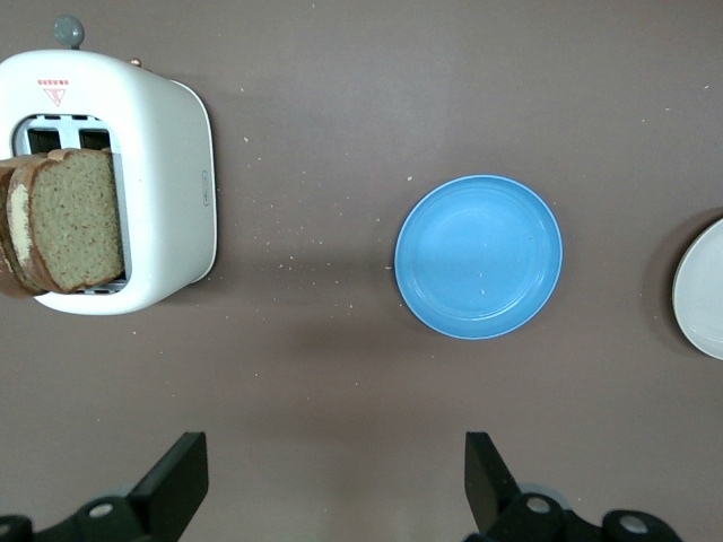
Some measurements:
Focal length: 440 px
### The gripper tips — how far from the blue plate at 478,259? (in mm) Leave out the unit.
407

### Sideways distance, fingertips to the slice at 61,197? (in mm)
215 left

### Does reaching the white toaster mean moving the hand left or right?
left

### 120 mm forward along the gripper axis — would that still leave it short of the white toaster?
Yes.

### Quick check: fingertips to the slice at 61,197, along the approach axis, how far? (in mm) Leave out the unit.
166

### What up/down adjustment of the end effector, in its own frame, centers it on the slice at 61,197? (in mm)
106 up

